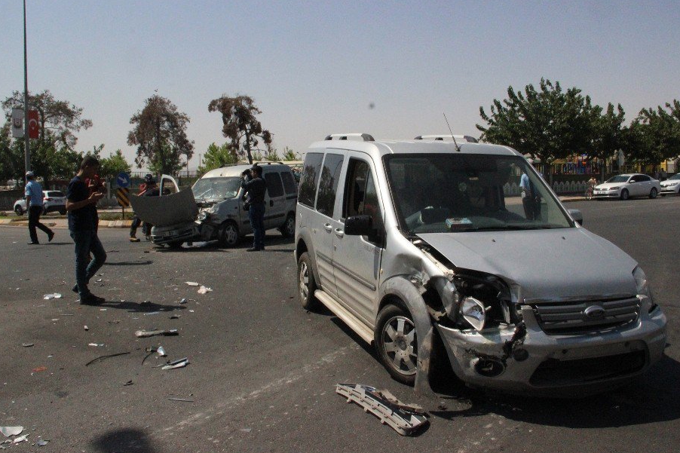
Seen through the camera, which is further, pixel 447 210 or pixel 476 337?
pixel 447 210

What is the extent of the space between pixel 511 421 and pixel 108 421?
2.75 metres

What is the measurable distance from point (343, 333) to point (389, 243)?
1838 millimetres

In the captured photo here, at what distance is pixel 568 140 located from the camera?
1638 inches

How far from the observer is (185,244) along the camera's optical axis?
587 inches

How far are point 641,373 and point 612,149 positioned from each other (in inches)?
1815

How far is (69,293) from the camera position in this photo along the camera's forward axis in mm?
8824

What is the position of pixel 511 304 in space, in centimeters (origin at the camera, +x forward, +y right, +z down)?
(407, 112, 51)

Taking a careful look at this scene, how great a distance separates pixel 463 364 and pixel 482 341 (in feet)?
0.74

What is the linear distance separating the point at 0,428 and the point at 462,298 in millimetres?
3232

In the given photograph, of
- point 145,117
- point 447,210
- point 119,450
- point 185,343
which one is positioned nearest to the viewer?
point 119,450

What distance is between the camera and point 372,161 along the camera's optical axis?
567 centimetres

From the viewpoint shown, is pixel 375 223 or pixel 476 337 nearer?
pixel 476 337

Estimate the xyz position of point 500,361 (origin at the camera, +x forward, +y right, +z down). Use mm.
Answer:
(4018, 1036, 868)

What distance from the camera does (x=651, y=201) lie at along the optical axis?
3241cm

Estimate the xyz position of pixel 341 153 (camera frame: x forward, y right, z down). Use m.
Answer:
(6.49, 0.01, -0.76)

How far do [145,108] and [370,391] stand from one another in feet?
143

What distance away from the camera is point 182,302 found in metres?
8.17

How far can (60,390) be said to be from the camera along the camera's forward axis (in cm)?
503

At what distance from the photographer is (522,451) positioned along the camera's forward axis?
3.73 m

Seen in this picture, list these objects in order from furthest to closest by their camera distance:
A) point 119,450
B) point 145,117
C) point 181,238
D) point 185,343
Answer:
point 145,117 → point 181,238 → point 185,343 → point 119,450

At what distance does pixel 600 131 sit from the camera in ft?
143

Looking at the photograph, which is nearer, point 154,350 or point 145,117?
point 154,350
